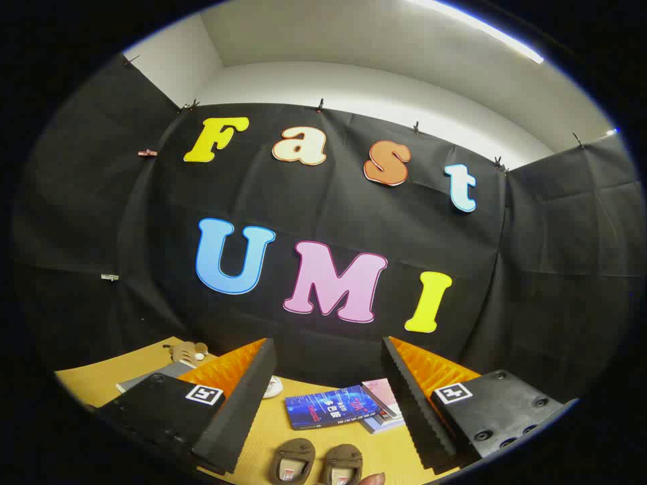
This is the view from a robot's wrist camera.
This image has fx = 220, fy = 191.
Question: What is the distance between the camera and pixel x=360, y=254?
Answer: roughly 33.5 in

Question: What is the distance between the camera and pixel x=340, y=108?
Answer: roughly 40.3 in

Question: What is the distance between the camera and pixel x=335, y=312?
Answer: roughly 32.2 in

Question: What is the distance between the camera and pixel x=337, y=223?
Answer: roughly 34.0 in

